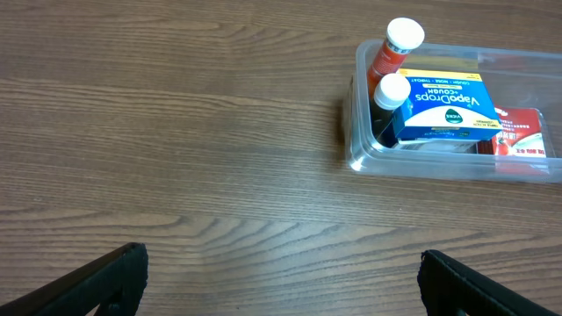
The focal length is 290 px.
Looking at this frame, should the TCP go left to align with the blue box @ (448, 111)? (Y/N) N
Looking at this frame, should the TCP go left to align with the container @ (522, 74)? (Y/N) N
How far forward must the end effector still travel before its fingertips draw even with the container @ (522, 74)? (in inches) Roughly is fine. 11
